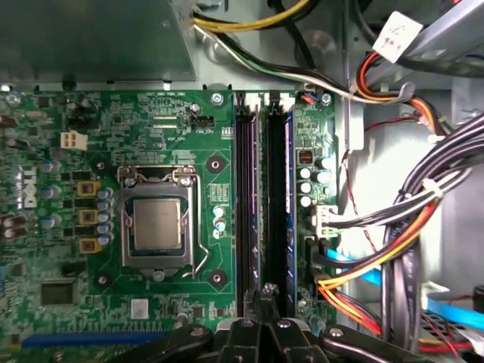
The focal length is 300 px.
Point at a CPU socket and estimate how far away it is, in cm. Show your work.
Pixel: (157, 224)
Endpoints: (159, 166), (159, 270)
Apparent span = 270 - 166 = 104 px
Actual span ~ 6.7 cm
Depth = focal length * actual span / apparent span = 300 * 6.7 / 104 = 19.3 cm
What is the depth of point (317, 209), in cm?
17.9
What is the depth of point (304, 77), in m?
0.19
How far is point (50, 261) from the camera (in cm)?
19.5
